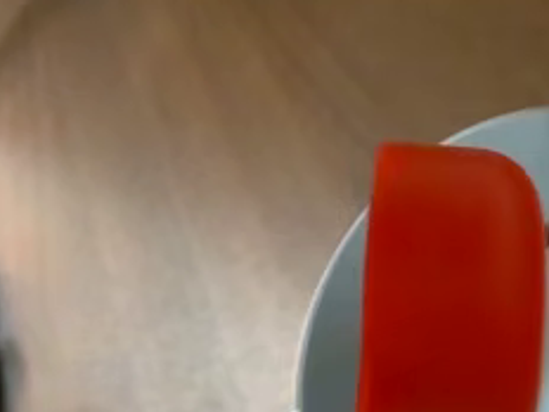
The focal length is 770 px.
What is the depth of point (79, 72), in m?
0.677
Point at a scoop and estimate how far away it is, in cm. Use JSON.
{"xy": [455, 271], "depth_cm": 10.2}
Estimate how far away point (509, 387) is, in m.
0.102
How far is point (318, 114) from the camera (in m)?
0.409
